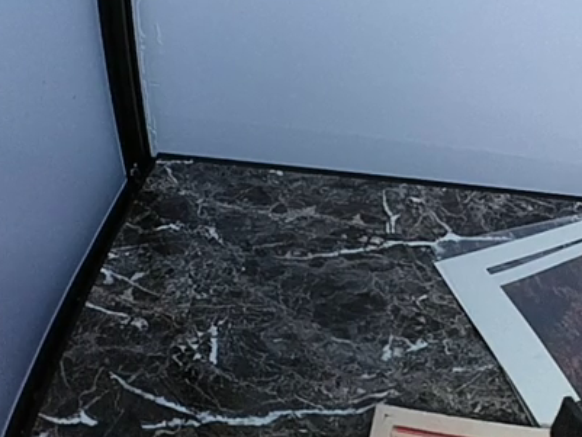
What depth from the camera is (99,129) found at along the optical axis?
1.796 feet

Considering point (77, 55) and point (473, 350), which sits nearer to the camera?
point (473, 350)

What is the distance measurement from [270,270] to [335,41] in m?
0.253

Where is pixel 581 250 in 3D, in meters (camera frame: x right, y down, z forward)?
(0.328, 0.042, 0.499)

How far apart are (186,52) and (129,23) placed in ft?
0.247

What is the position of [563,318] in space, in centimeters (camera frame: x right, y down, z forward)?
(26.3, 10.3, 43.0)

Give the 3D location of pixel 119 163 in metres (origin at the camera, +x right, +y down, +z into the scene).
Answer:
(-0.221, -0.068, 0.615)

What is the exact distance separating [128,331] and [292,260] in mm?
173

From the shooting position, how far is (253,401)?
37.9cm

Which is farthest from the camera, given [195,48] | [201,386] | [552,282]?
[195,48]

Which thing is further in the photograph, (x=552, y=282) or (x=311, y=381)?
(x=552, y=282)

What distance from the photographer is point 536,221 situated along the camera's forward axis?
21.20 inches

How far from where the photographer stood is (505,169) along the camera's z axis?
0.588m

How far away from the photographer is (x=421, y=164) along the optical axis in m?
0.601

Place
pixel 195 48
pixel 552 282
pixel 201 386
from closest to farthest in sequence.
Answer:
pixel 201 386 < pixel 552 282 < pixel 195 48

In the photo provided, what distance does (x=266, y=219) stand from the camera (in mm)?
532

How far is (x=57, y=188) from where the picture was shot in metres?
0.467

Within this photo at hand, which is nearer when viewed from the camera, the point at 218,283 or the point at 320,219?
the point at 218,283

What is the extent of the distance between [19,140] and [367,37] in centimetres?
36.5

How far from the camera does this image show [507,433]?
0.329m

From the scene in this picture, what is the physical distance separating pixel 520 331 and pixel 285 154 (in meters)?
0.349

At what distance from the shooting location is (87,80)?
49.8cm

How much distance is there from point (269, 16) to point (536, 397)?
45.8 centimetres
